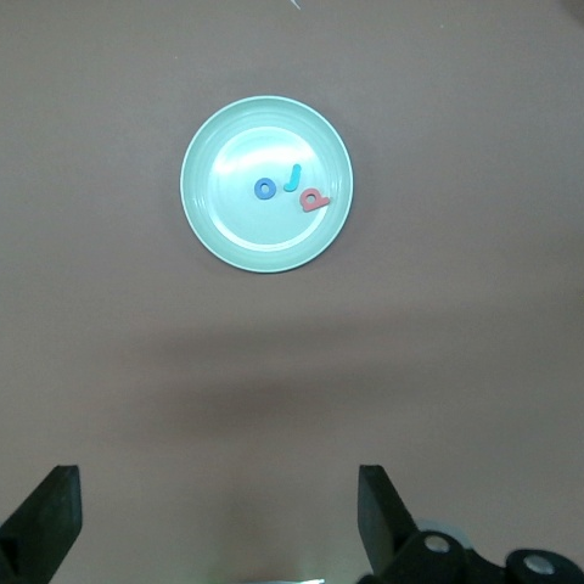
Sideways distance, fingertips to the blue plate at <267, 169>?
A: right: 2.9 cm B: left: 2.9 cm
A
Estimate how far from the lens the blue plate at <267, 169> is.
A: 32.6 cm B: 55.5 cm
B
Where does the blue plate at <267, 169> lie vertically with respect to the gripper's line of approach, according to the wrist camera?
A: down: 17.7 cm B: up: 17.7 cm
B
